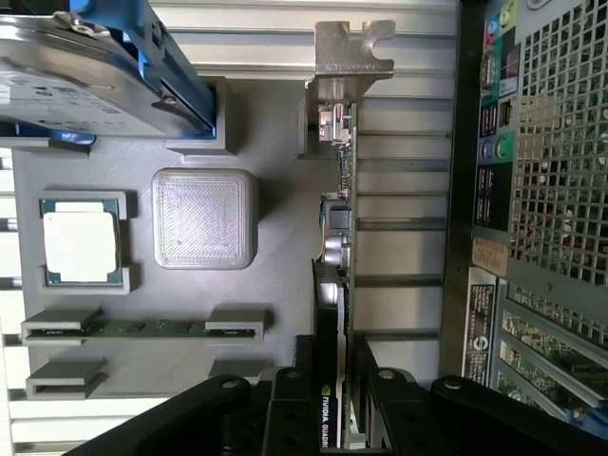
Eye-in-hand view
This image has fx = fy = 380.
Which object lies further away from the lens, the surface at column 593, row 272 or the surface at column 39, row 142? Answer in JSON.
Answer:
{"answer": "surface at column 39, row 142"}
From the camera, how far is the surface at column 510, row 315, in centimeters? Answer in JSON.
Answer:
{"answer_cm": 23.4}
From the surface at column 579, row 214, how far is the surface at column 389, row 277, in centimeters? Answer in JSON.
Answer:
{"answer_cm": 12.6}
How much farther from the viewer is the surface at column 389, row 277 than the surface at column 579, row 214, in centimeters? Answer in JSON.
Answer:
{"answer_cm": 10.8}
Range to the surface at column 328, row 180, in centimeters? Answer in JSON.
Answer:
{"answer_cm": 24.1}
what is distance of the surface at column 62, row 131 to the camera
In centimeters, please. Answer in JSON.
Answer:
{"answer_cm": 21.3}
